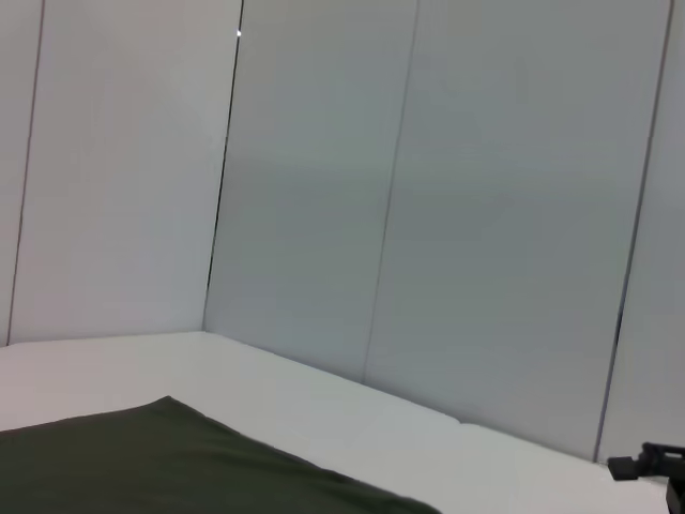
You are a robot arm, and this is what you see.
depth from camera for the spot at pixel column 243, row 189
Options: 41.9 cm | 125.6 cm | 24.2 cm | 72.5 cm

125.6 cm

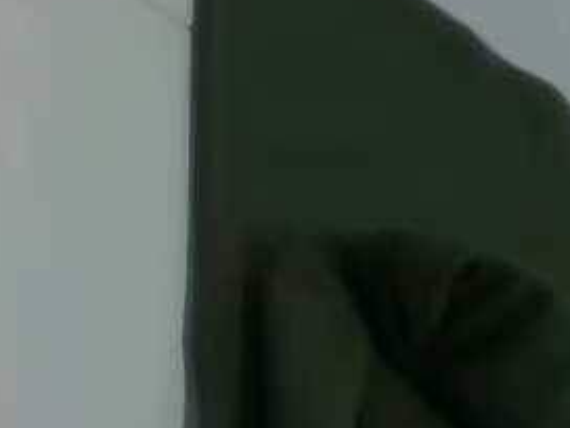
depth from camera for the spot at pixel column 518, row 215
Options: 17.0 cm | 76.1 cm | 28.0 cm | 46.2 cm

46.2 cm

